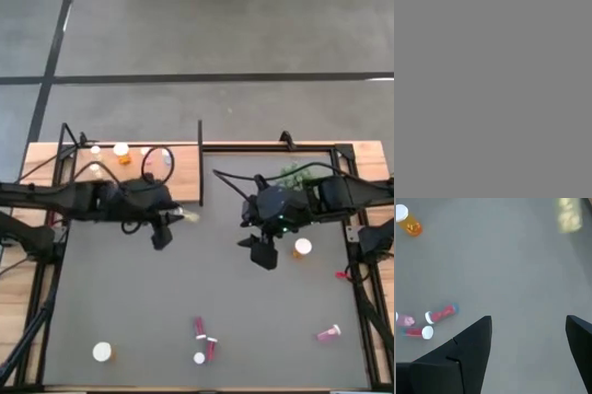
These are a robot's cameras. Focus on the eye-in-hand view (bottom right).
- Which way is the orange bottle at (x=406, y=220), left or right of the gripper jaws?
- For the orange bottle at (x=406, y=220), it's left.
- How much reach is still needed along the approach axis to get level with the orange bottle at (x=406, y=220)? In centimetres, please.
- 35.0cm in the pointing direction.
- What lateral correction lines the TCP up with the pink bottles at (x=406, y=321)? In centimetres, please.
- That's 24.3cm to the left.
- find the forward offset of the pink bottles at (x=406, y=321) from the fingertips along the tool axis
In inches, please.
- About 9.2in along the axis.
